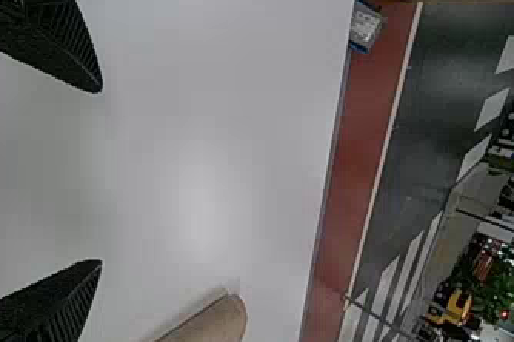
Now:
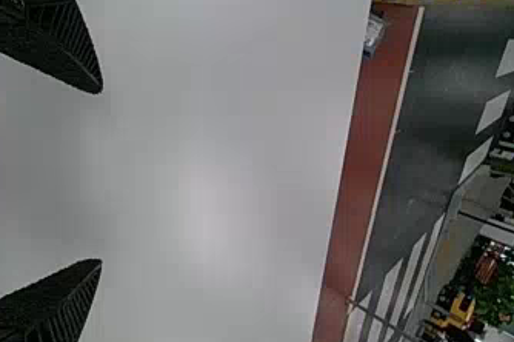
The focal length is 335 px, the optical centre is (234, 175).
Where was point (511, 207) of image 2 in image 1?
[509, 204]
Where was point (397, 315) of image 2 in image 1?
[394, 311]
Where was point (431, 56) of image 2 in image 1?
[430, 52]
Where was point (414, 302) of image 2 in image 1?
[411, 299]
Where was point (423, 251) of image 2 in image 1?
[420, 249]
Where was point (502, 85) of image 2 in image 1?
[501, 82]
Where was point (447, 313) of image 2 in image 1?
[443, 310]
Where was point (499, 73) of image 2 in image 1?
[498, 70]
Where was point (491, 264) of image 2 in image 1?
[488, 261]
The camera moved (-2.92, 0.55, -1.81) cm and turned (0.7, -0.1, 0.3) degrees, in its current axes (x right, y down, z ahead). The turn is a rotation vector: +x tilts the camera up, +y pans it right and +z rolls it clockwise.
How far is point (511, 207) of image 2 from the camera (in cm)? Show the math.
Match in image 1: (509, 204)
Lens distortion: small
Corrected for the turn = (509, 204) rotated by (-0.7, 0.1, -0.3) degrees = (510, 207)
Shift in x = 510 - 511 = -1 px, too small to triangulate
Depth ≈ 838.3 cm
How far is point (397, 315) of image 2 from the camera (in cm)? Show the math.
Match in image 1: (394, 311)
Lens distortion: small
Corrected for the turn = (394, 311) rotated by (-0.7, 0.1, -0.3) degrees = (396, 315)
Shift in x = 396 - 397 = -1 px, too small to triangulate
Depth ≈ 561.0 cm
